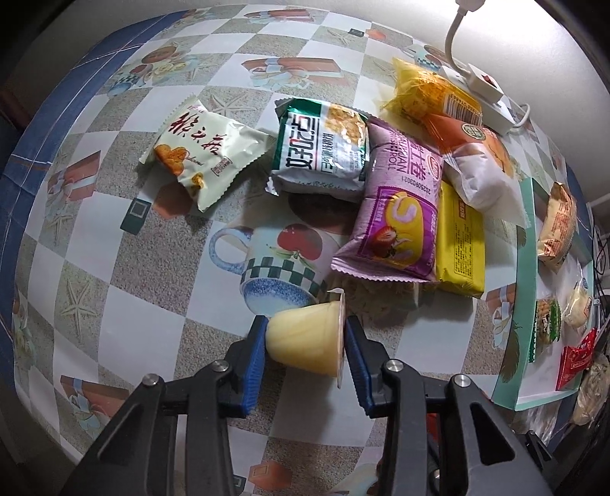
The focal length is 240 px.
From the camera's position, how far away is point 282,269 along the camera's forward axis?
133mm

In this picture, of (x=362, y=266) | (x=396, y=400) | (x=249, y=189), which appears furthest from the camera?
(x=249, y=189)

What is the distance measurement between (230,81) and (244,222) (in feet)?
0.462

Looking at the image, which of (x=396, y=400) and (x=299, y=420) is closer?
(x=396, y=400)

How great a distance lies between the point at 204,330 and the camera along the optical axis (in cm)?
12.3

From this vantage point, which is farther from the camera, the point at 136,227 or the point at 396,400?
the point at 136,227

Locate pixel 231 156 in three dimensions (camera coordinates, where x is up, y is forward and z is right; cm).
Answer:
(6.4, 12.7, -4.4)

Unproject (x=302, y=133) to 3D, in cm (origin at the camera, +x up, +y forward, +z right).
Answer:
(7.5, 12.1, -0.1)

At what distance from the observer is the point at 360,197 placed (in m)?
0.135

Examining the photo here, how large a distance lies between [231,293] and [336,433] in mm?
110

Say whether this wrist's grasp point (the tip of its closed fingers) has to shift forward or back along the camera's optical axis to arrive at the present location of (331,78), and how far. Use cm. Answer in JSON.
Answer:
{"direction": "forward", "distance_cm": 3.4}

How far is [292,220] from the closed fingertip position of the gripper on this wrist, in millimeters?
61

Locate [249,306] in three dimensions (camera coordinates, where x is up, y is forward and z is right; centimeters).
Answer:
(-2.5, 12.8, -3.1)

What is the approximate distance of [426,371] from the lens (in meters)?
0.132

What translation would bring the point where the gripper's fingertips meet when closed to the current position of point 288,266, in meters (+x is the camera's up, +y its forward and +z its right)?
(0.032, 0.003, -0.009)

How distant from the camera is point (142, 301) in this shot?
0.120 metres

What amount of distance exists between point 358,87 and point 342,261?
0.552 feet

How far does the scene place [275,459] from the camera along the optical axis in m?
0.112

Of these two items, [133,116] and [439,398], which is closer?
[439,398]

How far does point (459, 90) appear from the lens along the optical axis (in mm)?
127

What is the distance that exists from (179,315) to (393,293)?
130mm

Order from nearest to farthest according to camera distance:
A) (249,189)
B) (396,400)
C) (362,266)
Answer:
1. (396,400)
2. (362,266)
3. (249,189)

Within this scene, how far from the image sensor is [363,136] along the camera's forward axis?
126 millimetres

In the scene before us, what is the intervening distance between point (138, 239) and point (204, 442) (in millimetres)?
132

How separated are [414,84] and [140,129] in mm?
229

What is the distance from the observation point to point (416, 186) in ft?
0.363

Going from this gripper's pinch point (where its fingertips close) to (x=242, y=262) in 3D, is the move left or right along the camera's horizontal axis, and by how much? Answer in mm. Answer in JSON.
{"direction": "left", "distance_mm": 35}
